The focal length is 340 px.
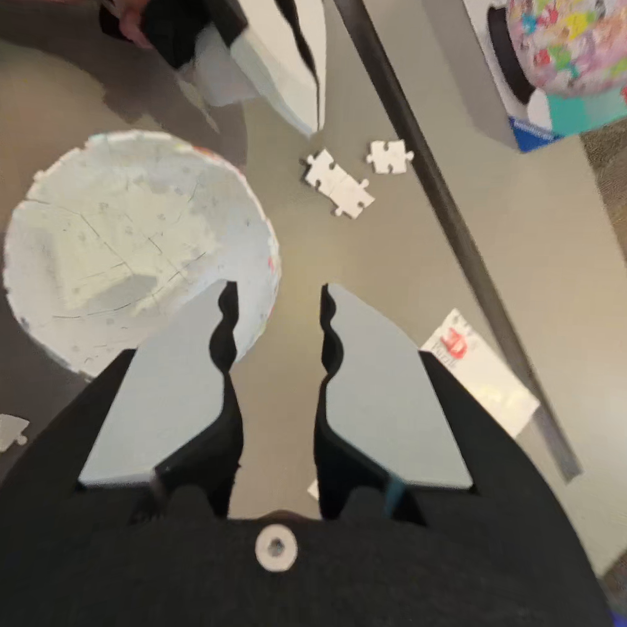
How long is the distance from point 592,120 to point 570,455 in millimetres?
327

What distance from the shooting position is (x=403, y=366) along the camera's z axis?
90 millimetres

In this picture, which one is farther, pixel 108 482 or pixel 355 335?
pixel 355 335

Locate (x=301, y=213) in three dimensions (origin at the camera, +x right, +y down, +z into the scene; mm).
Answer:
(-12, -79, 270)

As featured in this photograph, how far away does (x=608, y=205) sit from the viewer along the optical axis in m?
1.343

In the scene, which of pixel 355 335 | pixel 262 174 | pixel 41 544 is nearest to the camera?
pixel 41 544

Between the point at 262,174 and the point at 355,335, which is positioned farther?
the point at 262,174

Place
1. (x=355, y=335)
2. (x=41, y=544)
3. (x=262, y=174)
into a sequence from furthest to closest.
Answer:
(x=262, y=174) → (x=355, y=335) → (x=41, y=544)

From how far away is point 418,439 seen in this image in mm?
72

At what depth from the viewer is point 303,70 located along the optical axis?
159 mm

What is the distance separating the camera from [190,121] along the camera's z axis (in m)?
0.234

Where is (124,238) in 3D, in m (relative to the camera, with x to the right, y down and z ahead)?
(-0.096, -0.038, 0.161)

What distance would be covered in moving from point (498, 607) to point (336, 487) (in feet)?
0.114

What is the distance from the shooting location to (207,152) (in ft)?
0.489

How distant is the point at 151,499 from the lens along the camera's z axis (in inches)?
2.32

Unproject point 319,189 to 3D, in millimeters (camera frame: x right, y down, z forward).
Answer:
(2, -98, 270)

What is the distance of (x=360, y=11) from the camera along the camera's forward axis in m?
0.272

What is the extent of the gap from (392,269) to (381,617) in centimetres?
27.6

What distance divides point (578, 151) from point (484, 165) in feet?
0.369

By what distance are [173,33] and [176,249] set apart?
0.094 meters

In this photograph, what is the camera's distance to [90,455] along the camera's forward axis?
6.1 centimetres

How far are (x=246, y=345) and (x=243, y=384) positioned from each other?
0.107 m
